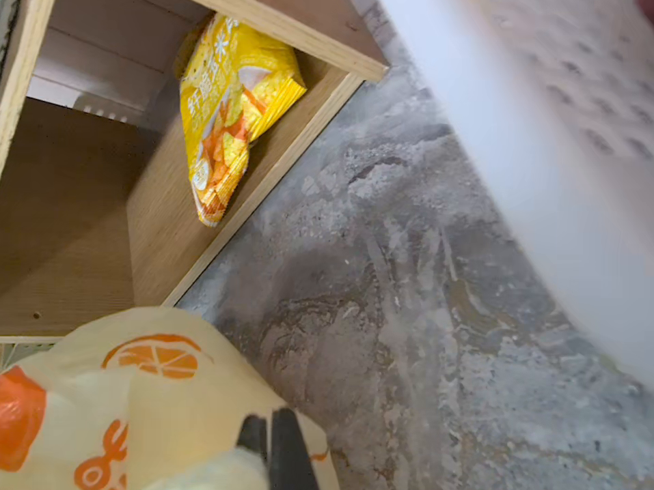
Question: I need to know: is the spot at 382,50 over 10 cm from the camera?
Answer: yes

Question: I need to know: is the spot at 320,249 over 60 cm from the camera?
Answer: no

Question: I need to know: is the spot at 100,83 over 20 cm from the camera?
Answer: yes

Question: I need to know: is the spot at 442,310 over 50 cm from the camera?
Answer: no

